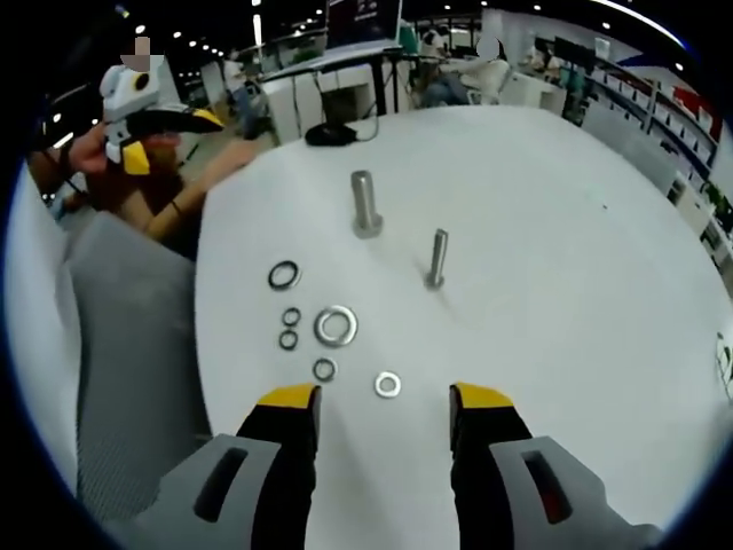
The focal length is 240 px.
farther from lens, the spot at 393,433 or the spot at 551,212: the spot at 551,212
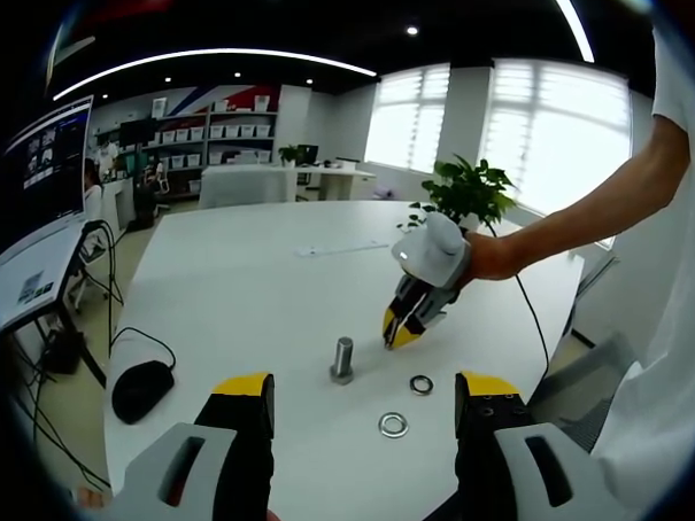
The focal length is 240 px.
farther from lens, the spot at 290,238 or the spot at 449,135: the spot at 449,135
